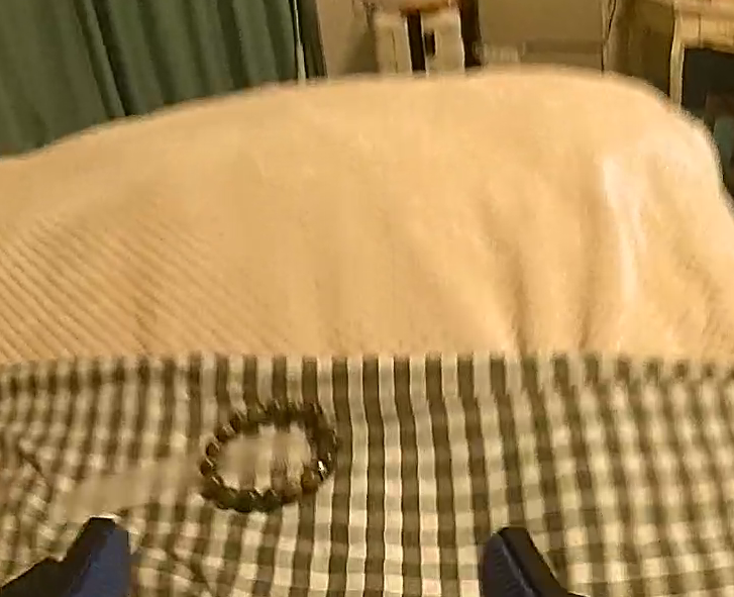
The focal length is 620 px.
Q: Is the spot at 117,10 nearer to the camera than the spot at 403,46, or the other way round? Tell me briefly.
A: The spot at 403,46 is the nearer one.
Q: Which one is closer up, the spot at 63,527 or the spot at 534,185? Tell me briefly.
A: The spot at 63,527 is closer.
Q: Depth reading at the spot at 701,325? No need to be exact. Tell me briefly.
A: Estimated at 35 cm.
